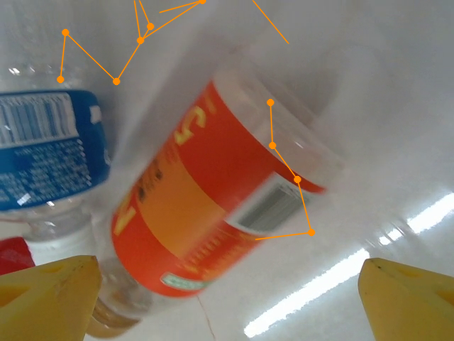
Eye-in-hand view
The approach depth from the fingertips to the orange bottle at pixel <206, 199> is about 0.5cm.
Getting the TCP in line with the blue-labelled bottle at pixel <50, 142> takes 7.2cm left and 3.2cm up.
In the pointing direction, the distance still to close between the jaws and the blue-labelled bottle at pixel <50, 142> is 3.5cm.
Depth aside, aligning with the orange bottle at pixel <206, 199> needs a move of 0.8cm left and 2.5cm up.
